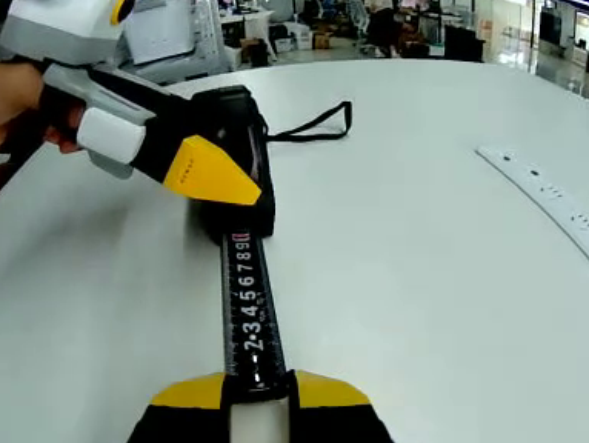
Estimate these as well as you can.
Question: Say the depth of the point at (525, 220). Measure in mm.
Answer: 202 millimeters

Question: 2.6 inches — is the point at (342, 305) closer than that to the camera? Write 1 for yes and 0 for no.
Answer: 0

